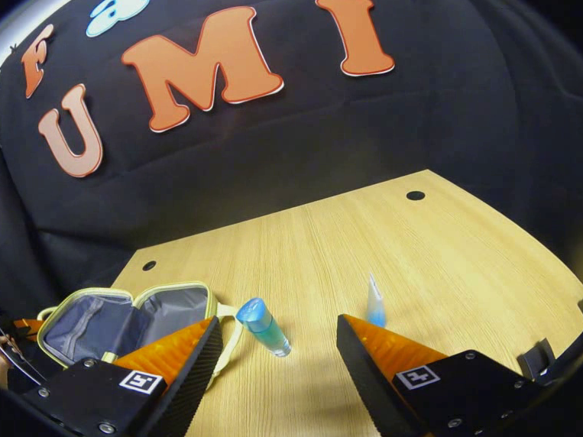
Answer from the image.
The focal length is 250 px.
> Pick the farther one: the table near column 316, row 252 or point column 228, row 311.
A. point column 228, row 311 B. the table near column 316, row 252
B
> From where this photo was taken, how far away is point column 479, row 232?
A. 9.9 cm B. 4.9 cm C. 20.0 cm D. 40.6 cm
D
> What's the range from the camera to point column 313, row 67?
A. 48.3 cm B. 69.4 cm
A
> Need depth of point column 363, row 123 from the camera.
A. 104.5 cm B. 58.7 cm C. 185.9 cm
B
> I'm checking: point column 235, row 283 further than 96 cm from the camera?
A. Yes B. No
B
